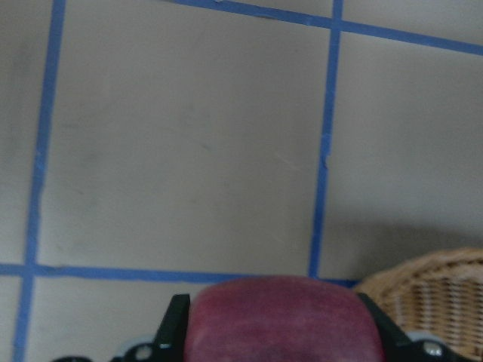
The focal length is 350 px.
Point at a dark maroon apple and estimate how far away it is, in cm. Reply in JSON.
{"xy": [267, 318], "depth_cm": 11.8}
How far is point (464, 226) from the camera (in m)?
0.344
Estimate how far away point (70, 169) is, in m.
0.284
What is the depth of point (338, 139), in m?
0.322
